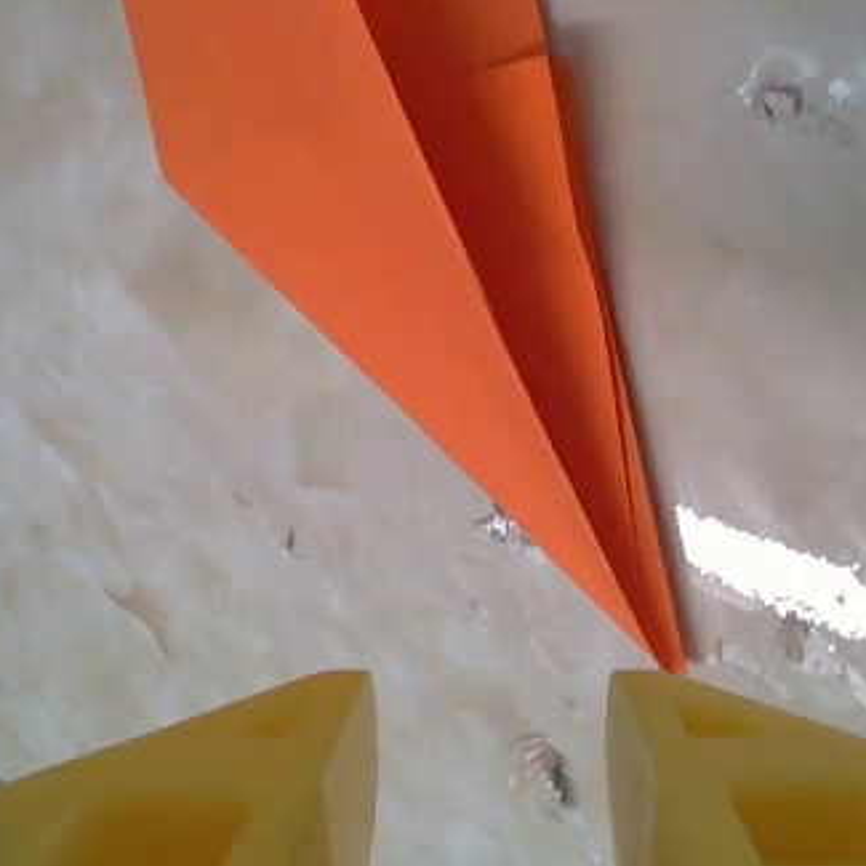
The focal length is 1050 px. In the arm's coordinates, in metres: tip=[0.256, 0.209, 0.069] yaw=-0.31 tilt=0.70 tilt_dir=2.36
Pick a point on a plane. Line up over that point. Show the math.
Plane: at (355, 126)
Going straight down, the gripper lands at: (763, 526)
Offset right in the image: about -0.071 m
Offset up in the image: about 0.055 m
Image right, in the arm's axes = (cos(yaw), sin(yaw)) = (cos(-0.31), sin(-0.31)) = (0.952, -0.305)
Image up, in the arm's axes = (-sin(yaw), cos(yaw)) = (0.305, 0.952)
Move = offset right * image right + offset up * image up = -0.071 * (0.952, -0.305) + 0.055 * (0.305, 0.952) = (-0.051, 0.074) m
Goal = tip + move = (0.256, 0.209) + (-0.051, 0.074) = (0.205, 0.283) m
Length of the move = sqrt((-0.051)^2 + 0.074^2) = 0.090 m
Lined up to begin with (within 0.02 m)? 0.090 >= 0.02, so no
